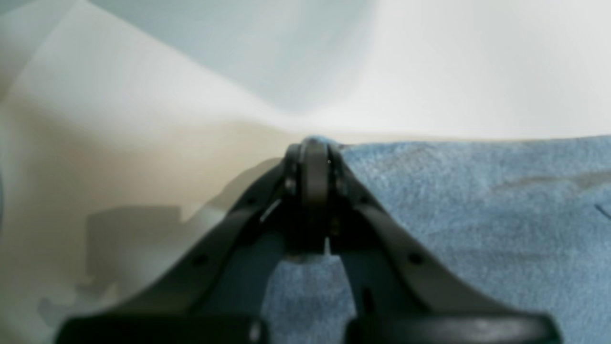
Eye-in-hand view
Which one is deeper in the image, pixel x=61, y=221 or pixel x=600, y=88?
pixel x=600, y=88
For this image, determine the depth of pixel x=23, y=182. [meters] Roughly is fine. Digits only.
0.15
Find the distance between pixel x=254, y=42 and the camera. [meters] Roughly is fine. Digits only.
0.16
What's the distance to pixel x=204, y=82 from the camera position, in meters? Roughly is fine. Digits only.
0.16
